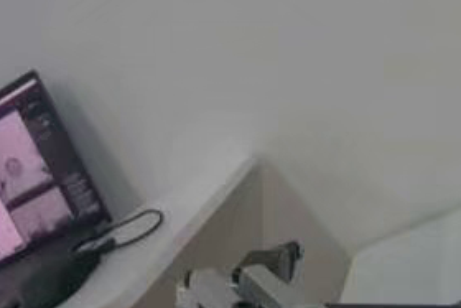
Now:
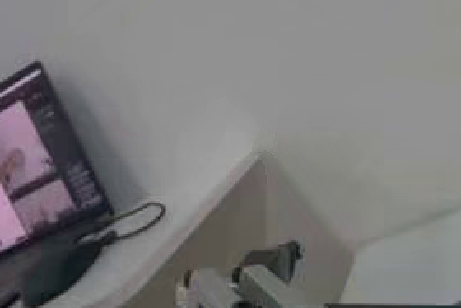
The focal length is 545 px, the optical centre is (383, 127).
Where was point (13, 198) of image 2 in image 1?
[10, 207]
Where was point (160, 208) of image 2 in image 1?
[158, 215]
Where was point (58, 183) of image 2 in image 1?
[55, 192]
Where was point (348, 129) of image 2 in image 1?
[344, 133]
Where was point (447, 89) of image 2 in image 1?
[441, 93]
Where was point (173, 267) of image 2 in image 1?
[173, 273]
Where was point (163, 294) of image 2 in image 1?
[163, 301]
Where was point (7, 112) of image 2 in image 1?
[3, 122]
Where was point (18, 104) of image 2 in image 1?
[14, 113]
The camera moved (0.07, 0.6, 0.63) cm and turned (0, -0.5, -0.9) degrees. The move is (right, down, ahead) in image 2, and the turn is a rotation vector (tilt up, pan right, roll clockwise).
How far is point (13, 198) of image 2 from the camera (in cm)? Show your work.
In image 1: (10, 207)
Lens distortion: too large to triangulate
Depth ~ 86.5 cm
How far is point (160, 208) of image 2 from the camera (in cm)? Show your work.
In image 1: (158, 215)
Lens distortion: small
With the camera's turn undone = (158, 215) rotated by (0, 0.5, 0.9) degrees = (162, 211)
Parallax in y = 211 - 208 = 3 px, too small to triangulate
Depth ~ 71.9 cm
